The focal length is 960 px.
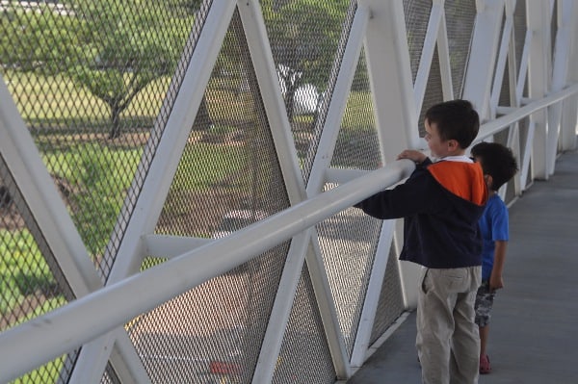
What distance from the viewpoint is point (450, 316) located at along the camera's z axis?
155 inches

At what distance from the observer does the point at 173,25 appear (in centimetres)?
295

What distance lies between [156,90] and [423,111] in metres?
3.39

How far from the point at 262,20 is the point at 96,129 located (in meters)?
1.12

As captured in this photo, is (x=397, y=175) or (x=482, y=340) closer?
(x=397, y=175)

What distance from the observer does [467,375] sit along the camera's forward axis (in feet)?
13.8

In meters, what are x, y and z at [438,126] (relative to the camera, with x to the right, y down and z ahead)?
(0.59, -0.26, 3.82)

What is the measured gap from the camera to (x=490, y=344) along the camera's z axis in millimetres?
5473

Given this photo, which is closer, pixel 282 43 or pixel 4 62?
pixel 4 62

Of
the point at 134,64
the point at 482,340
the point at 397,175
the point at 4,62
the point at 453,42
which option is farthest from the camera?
the point at 453,42

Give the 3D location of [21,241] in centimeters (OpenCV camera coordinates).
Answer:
(-64, 12, 231)

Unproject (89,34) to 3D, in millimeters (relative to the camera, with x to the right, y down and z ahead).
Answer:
(-520, -411, 2504)

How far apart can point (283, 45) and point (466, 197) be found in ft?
3.12

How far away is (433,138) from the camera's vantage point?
3.84m

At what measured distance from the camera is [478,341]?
4.16 metres

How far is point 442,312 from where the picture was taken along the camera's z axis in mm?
3939

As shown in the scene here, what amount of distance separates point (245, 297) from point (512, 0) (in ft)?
19.2

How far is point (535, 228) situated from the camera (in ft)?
29.7

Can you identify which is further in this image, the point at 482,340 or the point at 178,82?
the point at 482,340

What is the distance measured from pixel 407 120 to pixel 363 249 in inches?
29.6

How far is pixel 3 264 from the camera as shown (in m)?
2.24

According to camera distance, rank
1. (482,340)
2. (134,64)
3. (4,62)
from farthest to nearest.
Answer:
(482,340)
(134,64)
(4,62)

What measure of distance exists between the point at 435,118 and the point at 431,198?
0.34m
